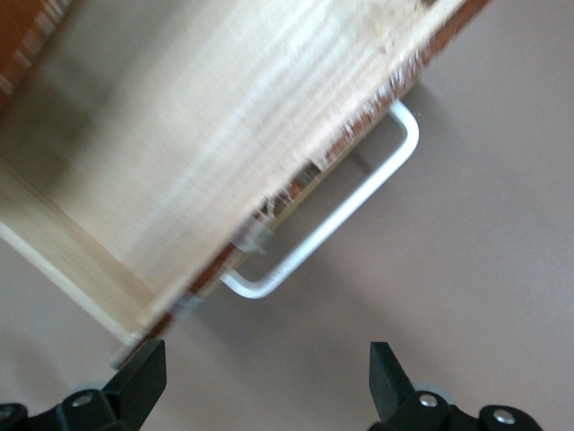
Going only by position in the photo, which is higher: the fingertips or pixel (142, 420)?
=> the fingertips
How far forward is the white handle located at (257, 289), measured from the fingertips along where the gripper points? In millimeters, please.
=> 87 mm
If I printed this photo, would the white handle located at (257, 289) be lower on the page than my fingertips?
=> no
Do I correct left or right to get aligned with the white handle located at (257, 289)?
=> left
